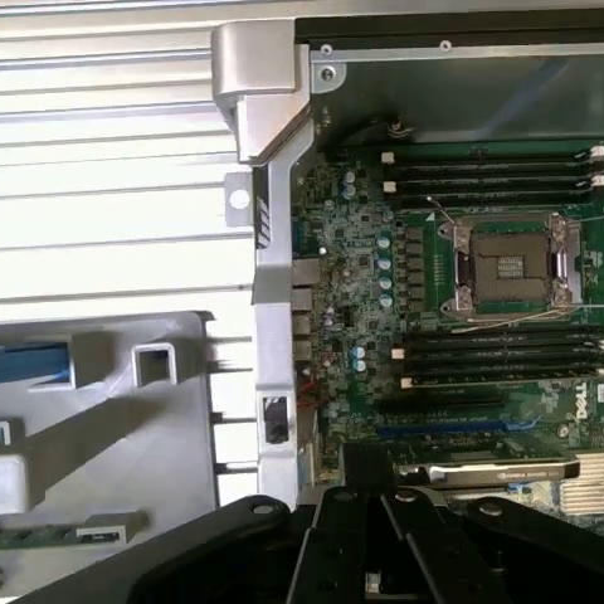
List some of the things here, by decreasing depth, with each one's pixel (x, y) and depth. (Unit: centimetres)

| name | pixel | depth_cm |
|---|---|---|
| CPU socket | [507, 267] | 35.8 |
| black RAM slot | [428, 199] | 35.7 |
| black RAM slot | [449, 186] | 35.6 |
| black RAM slot | [412, 350] | 35.1 |
| black RAM slot | [583, 156] | 35.0 |
| black RAM slot | [563, 373] | 34.8 |

